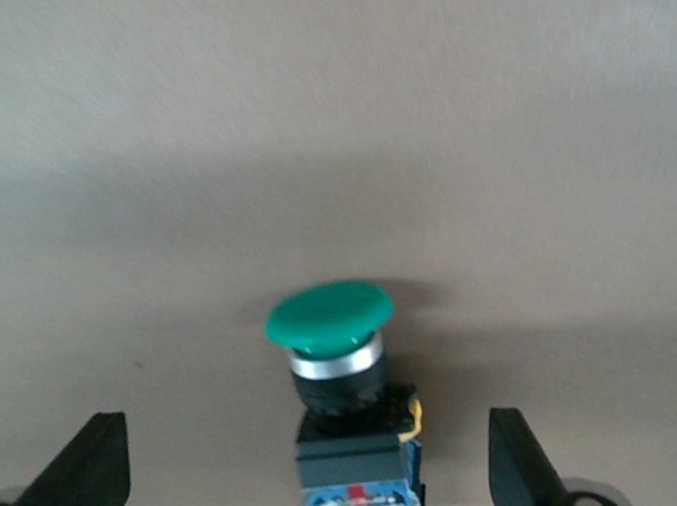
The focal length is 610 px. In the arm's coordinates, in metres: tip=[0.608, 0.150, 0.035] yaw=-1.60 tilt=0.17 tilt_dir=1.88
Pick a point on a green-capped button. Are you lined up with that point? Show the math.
Green-capped button: pixel (325, 320)
Going straight down, the gripper lands at: (325, 393)
Gap right in the picture ~ -0.001 m
Gap up in the picture ~ 0.022 m
Picture right, in the arm's axes = (cos(yaw), sin(yaw)) = (cos(-1.60), sin(-1.60)) = (-0.029, -1.000)
Picture up, in the arm's axes = (-sin(yaw), cos(yaw)) = (1.000, -0.029)
Move = gap right * picture right + gap up * picture up = -0.001 * (-0.029, -1.000) + 0.022 * (1.000, -0.029) = (0.022, 0.000) m
Target = tip + move = (0.608, 0.150) + (0.022, 0.000) = (0.630, 0.150) m
Distance to move = sqrt(0.022**2 + 0.000**2) = 0.022 m
Lined up (within 0.02 m)? 0.022 >= 0.02, so no
